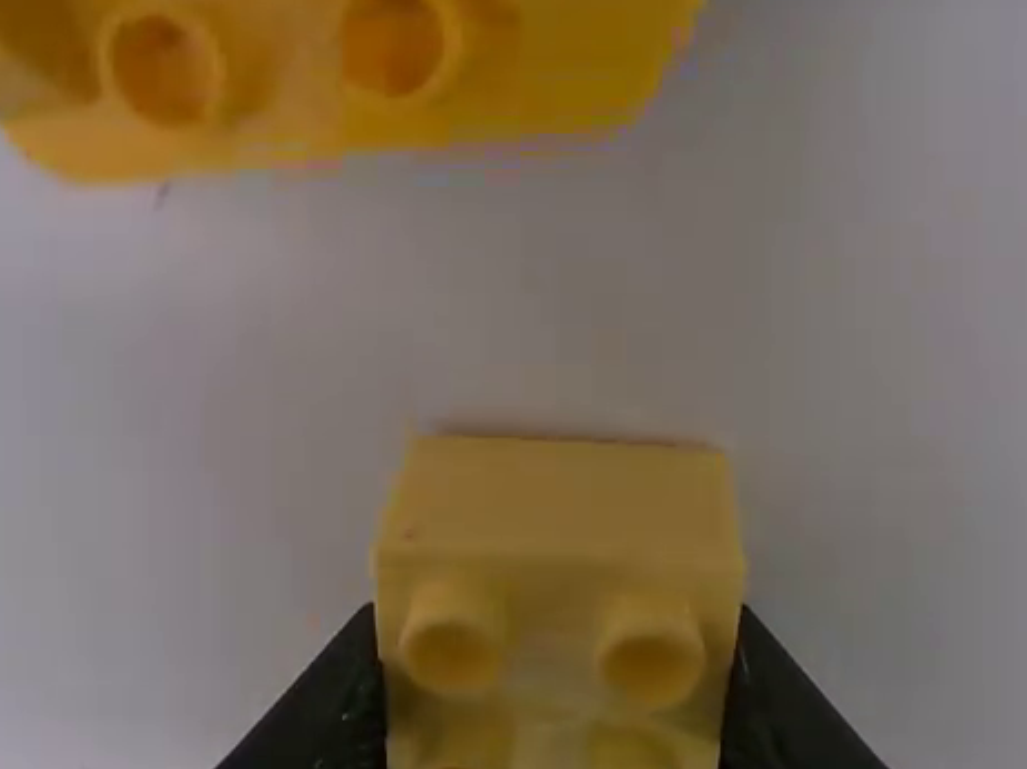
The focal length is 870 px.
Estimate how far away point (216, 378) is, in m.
0.09
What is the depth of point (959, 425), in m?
0.09
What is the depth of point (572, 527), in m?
0.08
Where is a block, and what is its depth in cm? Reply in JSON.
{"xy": [561, 578], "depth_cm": 7.8}
